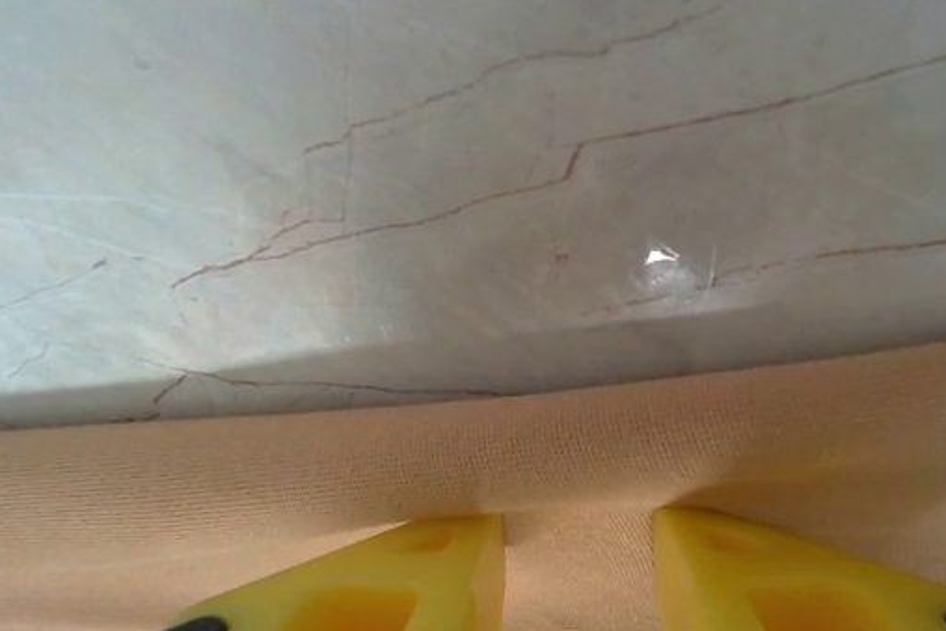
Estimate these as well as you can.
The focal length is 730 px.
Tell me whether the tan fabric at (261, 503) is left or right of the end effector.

My answer: left.

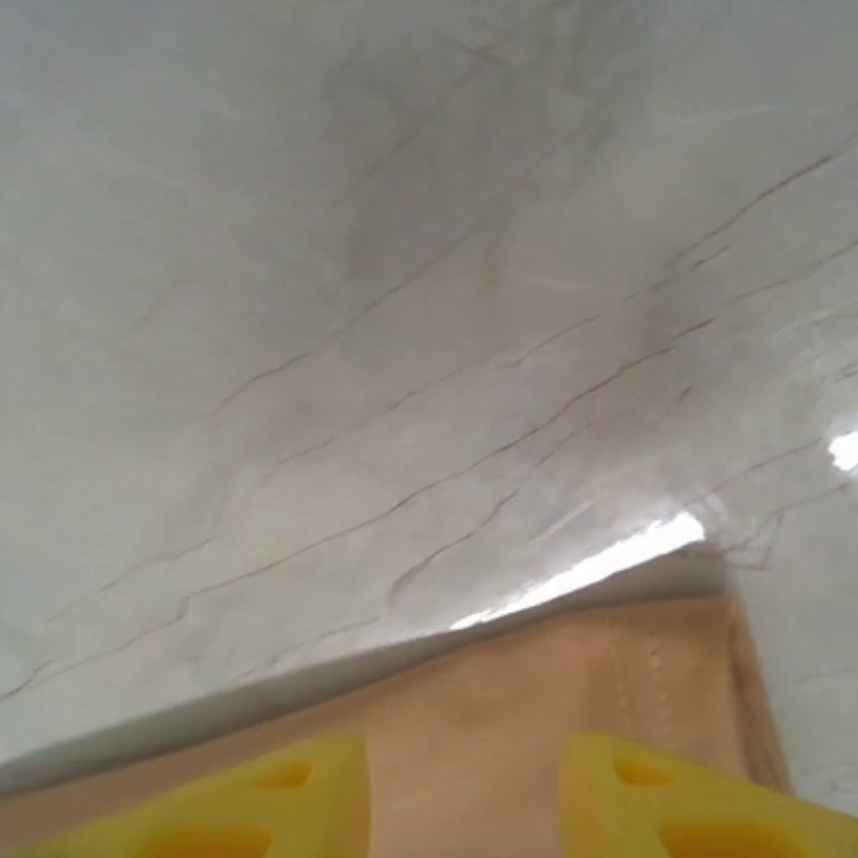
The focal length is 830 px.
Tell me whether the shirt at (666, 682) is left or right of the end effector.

My answer: right.

